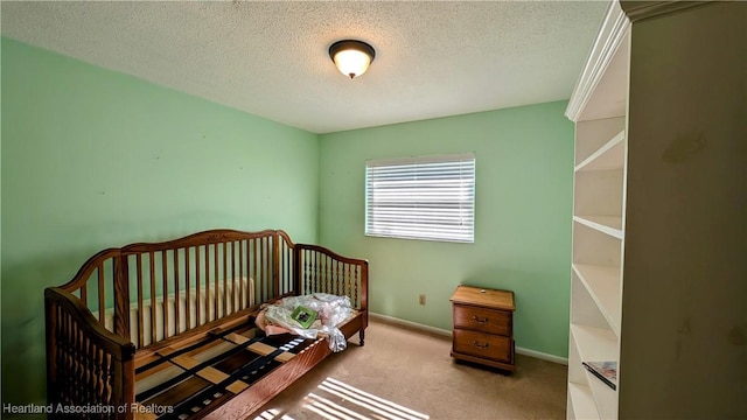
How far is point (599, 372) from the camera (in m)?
1.140
